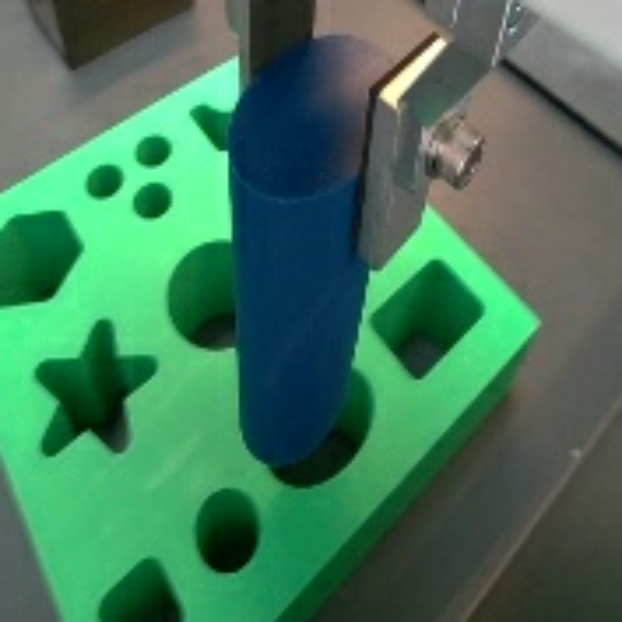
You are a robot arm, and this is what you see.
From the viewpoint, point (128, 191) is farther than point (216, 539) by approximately 5.4 cm.
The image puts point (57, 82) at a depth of 42.5 cm.
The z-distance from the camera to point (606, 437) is 29.9 cm.
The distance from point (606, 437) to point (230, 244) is 21.5 cm.
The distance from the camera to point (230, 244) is 29.4 cm.
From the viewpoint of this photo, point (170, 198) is 31.0 cm away.
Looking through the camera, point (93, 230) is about 29.1 cm away.
